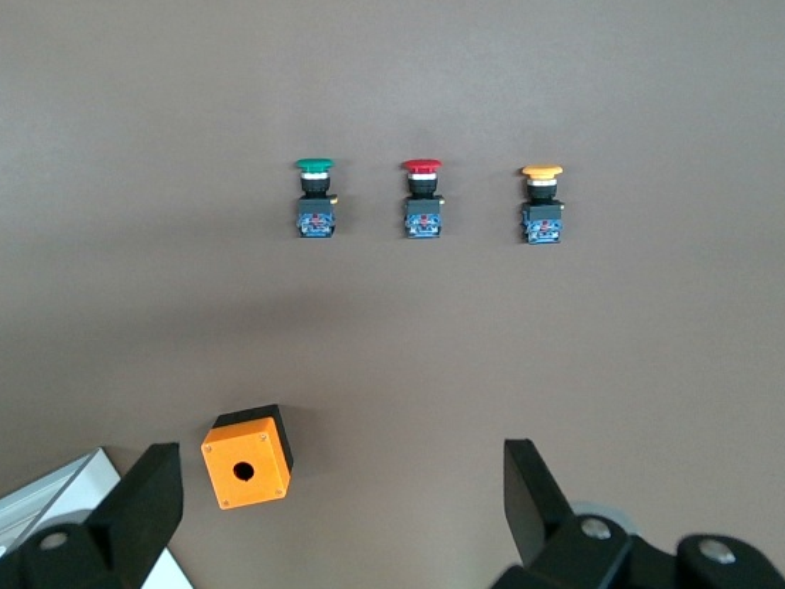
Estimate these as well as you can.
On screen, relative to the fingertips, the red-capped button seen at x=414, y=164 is higher.
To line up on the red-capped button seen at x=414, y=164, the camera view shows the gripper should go up.
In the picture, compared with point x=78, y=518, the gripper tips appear higher.
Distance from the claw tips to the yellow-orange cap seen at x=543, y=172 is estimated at 43.8 centimeters.
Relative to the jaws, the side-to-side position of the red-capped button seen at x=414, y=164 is 5.0 centimeters right.
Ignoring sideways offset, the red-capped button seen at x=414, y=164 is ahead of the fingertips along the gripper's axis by 39.2 centimeters.
